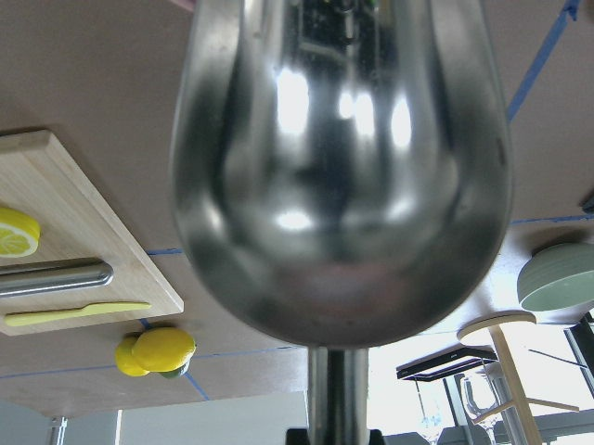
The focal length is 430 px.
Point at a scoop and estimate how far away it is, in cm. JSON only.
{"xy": [341, 169], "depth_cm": 9.0}
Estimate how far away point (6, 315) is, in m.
0.515
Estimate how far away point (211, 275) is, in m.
0.110
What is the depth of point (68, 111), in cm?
29.7
